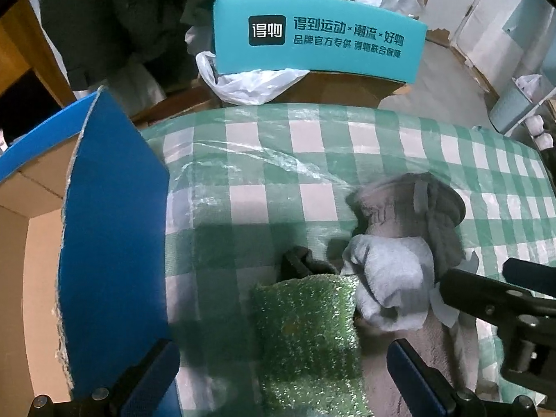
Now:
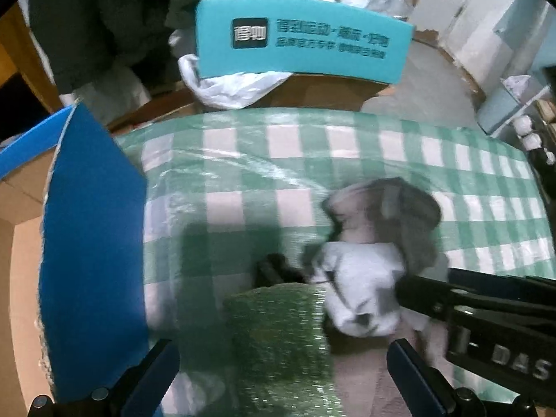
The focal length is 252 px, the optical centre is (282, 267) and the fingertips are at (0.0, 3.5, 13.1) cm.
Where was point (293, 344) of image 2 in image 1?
[323, 337]
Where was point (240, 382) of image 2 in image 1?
[264, 377]
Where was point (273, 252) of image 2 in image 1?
[298, 246]
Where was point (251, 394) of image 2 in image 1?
[275, 390]
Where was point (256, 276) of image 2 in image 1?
[281, 269]
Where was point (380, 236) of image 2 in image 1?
[407, 230]
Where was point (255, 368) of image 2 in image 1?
[282, 361]
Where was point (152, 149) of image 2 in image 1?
[173, 142]
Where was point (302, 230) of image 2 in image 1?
[326, 225]
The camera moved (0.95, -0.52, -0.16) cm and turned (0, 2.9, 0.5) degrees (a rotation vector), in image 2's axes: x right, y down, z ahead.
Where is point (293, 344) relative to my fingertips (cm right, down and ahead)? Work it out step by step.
Match in image 1: (323, 337)
Lens distortion: small
With the camera's turn undone = (323, 337) rotated by (0, -2.9, -0.5) degrees = (311, 336)
Parallax in x = 311 − 293 = 18 px
Pixels from centre = 311 − 282 = 29 px
Depth = (focal length × move right − pixels from centre × move ahead) ÷ parallax = (252 × 0.95 − 29 × (-0.16)) ÷ 18 = (239.4 − (-4.64)) ÷ 18 = 244.04 ÷ 18 = 13.6 cm
Right of the camera = (x − centre x) × depth ÷ focal length = (293 − 282) × 13.6 ÷ 252 = 0.6 cm
Down from the camera = (y − centre y) × depth ÷ focal length = (344 − 267) × 13.6 ÷ 252 = 4.2 cm
From the fingertips = (right, down, depth) − fingertips = (0.6, 4.2, 13.6) − (0.0, 3.5, 13.1) = (0.6, 0.7, 0.5) cm
Between the fingers? yes
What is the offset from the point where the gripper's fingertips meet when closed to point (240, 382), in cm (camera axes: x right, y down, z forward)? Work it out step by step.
Match in image 1: (264, 377)
Lens distortion: too large to triangulate
Depth ≈ 17.0 cm
Right of the camera ≈ -3.1 cm
Down from the camera ≈ 8.5 cm
From the fingertips = (right, down, depth) − fingertips = (-3.1, 8.5, 17.0) − (0.0, 3.5, 13.1) = (-3.1, 5.0, 3.9) cm
Between the fingers? no
